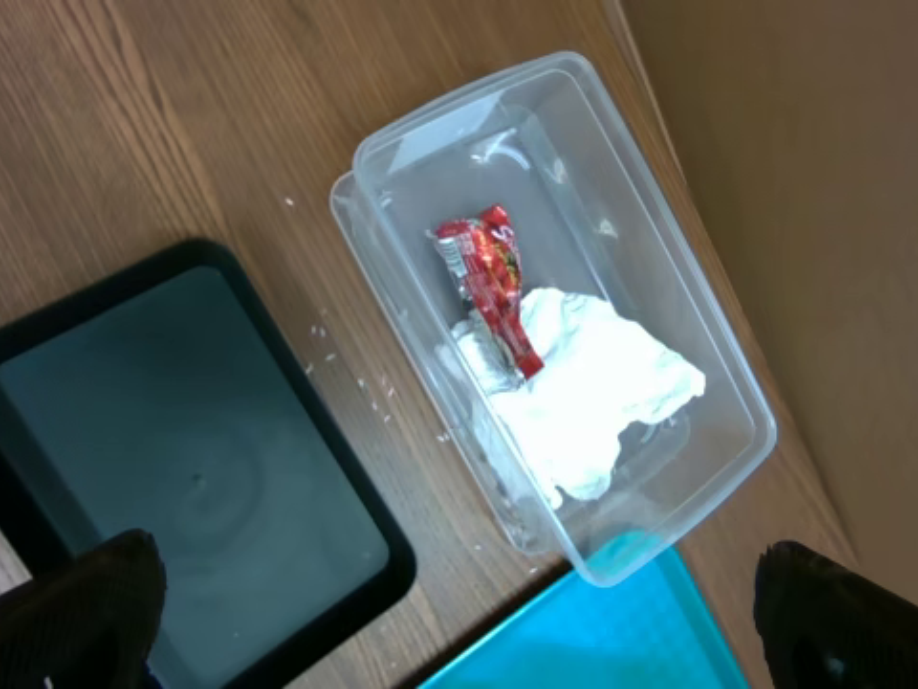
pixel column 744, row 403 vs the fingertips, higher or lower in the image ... higher
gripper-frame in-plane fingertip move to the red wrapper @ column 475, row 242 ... 1 cm to the right, 6 cm down
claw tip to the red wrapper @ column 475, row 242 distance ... 39 cm
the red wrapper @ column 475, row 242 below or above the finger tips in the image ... above
